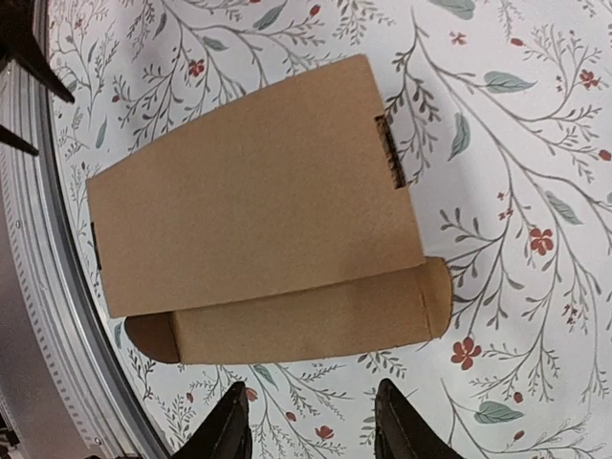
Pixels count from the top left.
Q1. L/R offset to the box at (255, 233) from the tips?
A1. Left: 23 mm

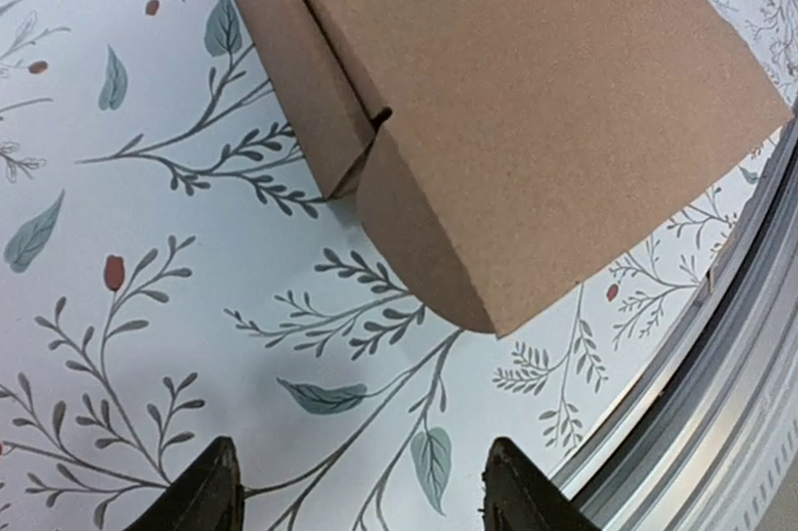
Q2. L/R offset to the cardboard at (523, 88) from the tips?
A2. Right: 39 mm

